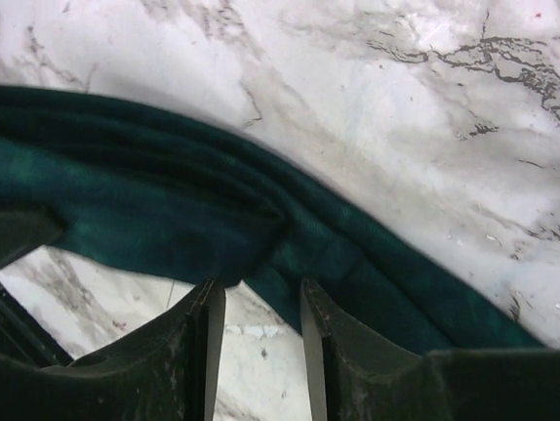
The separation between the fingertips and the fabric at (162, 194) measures five centimetres.
